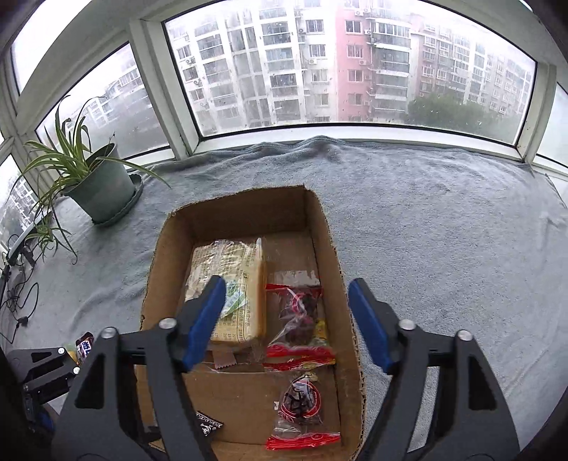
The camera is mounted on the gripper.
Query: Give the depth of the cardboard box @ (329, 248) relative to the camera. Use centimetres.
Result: 18.1 centimetres.
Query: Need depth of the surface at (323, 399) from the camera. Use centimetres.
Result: 14.1 centimetres.
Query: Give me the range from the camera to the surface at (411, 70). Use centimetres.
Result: 28.0 centimetres.
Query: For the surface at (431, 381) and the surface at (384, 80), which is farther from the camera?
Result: The surface at (384, 80).
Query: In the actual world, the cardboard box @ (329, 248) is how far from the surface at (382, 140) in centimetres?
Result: 29.9 centimetres.
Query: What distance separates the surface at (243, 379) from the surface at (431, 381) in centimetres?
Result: 18.1 centimetres.
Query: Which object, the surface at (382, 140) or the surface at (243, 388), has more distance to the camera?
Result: The surface at (382, 140).
